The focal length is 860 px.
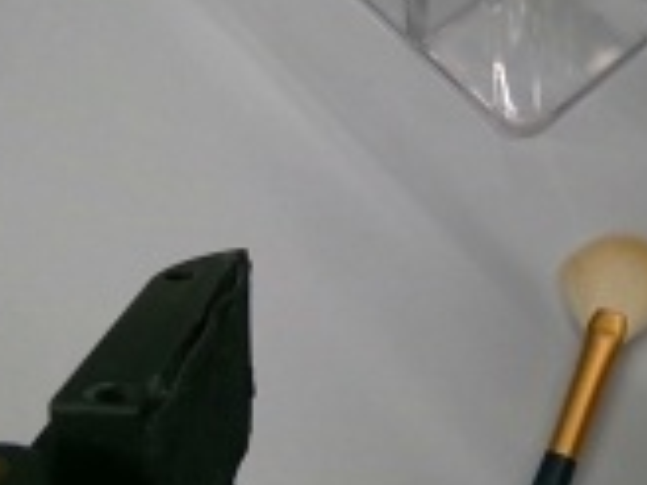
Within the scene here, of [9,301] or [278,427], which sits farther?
[9,301]

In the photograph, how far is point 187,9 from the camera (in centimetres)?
27.0

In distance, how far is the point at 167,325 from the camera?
8.3cm

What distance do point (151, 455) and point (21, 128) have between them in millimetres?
218

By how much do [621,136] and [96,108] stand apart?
152 millimetres

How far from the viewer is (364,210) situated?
22.6cm

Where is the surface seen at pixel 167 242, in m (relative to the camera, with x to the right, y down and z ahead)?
(-0.042, 0.000, 0.238)

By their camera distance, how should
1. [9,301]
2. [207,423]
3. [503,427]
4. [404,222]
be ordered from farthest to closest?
[9,301] > [404,222] > [503,427] > [207,423]

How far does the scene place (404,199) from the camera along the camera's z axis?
224 mm

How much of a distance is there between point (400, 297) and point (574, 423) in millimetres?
52

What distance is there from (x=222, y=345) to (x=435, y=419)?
0.404ft

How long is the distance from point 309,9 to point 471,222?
8.7 centimetres

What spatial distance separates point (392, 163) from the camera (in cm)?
23.0

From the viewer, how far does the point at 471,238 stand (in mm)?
215

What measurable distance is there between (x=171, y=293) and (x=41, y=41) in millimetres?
214

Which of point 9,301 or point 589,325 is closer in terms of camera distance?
point 589,325

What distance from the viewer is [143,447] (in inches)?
2.72

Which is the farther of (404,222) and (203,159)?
(203,159)

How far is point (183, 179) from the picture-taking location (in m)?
0.24

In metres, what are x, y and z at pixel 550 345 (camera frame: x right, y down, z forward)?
(0.054, 0.024, 0.199)

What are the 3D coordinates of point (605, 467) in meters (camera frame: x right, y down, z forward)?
(0.063, 0.050, 0.185)

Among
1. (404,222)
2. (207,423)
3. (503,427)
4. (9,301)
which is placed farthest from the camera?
(9,301)

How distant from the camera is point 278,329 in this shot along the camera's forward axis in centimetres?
21.9
